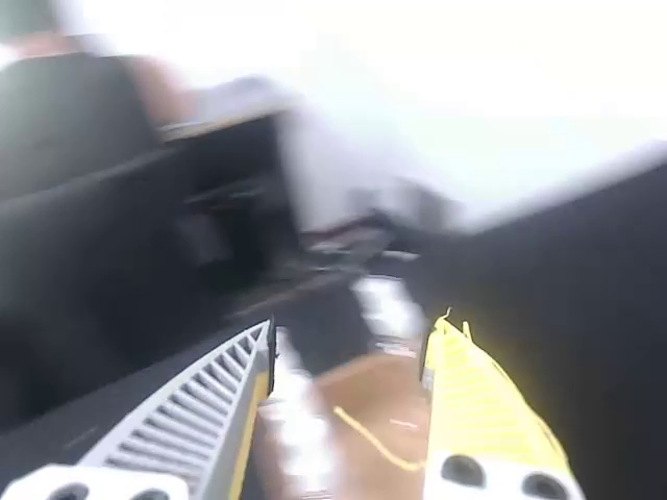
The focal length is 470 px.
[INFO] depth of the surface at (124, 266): 72.0 cm.
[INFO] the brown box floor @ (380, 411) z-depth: 44.6 cm.
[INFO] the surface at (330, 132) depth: 182.5 cm.
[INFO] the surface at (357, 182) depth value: 191.0 cm.
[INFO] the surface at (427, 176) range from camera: 144.4 cm.
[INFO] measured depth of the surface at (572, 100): 86.6 cm.
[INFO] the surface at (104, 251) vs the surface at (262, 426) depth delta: 23.6 cm.
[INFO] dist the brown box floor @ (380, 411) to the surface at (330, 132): 150.0 cm.
